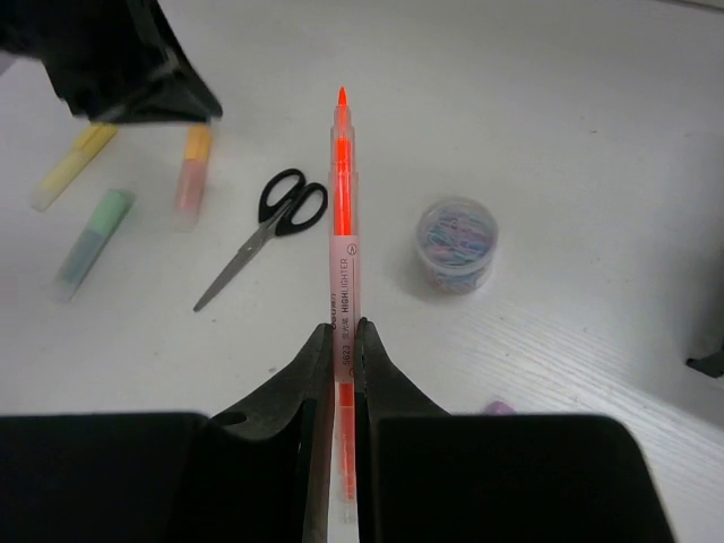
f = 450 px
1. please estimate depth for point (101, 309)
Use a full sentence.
From the viewpoint of this photo, point (101, 309) is 0.403 metres away.
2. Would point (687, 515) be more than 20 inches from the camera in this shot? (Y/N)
N
